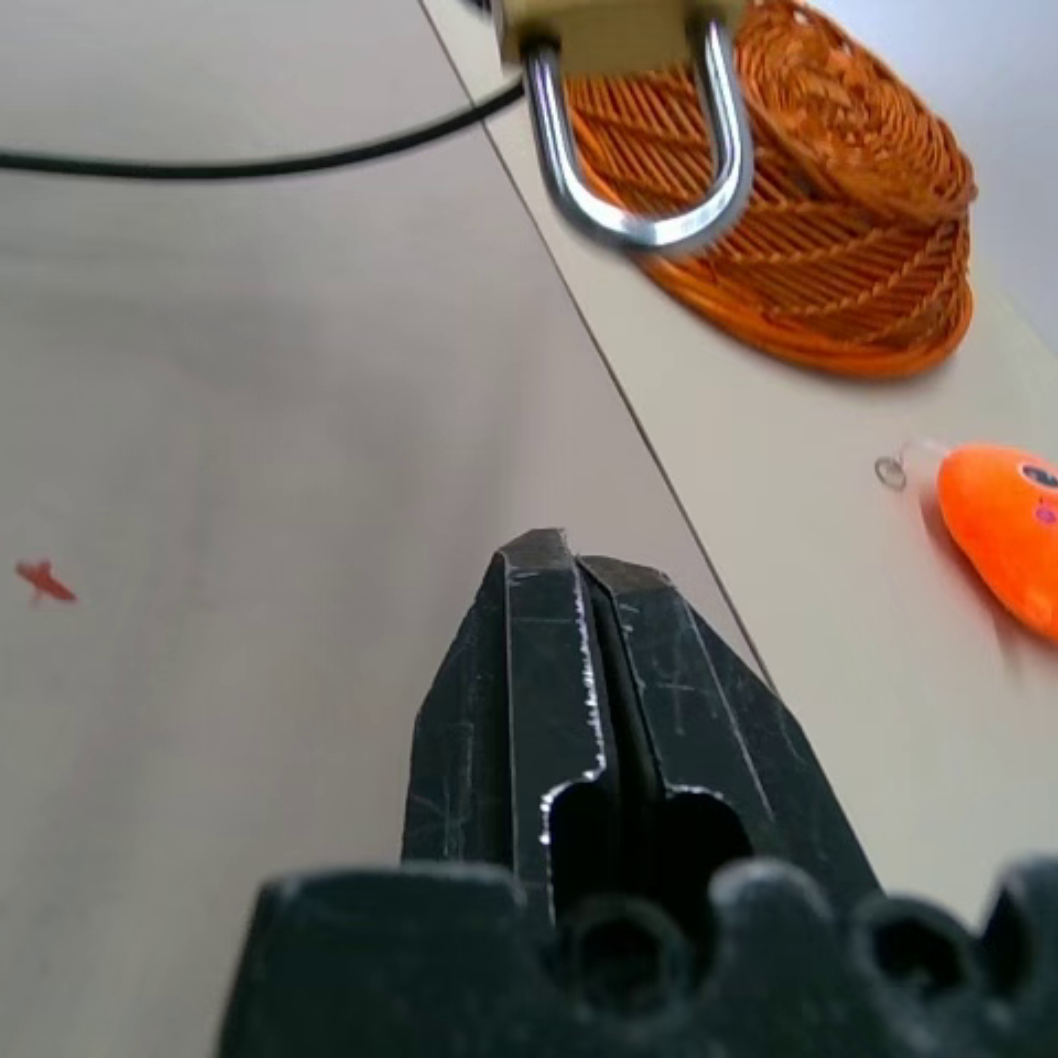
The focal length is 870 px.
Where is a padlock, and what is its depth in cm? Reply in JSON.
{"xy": [556, 38], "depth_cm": 12.6}
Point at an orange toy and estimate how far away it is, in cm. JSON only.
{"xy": [1037, 534], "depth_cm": 36.2}
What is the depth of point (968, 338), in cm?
53.8
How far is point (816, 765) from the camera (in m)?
0.064
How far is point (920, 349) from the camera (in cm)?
45.8
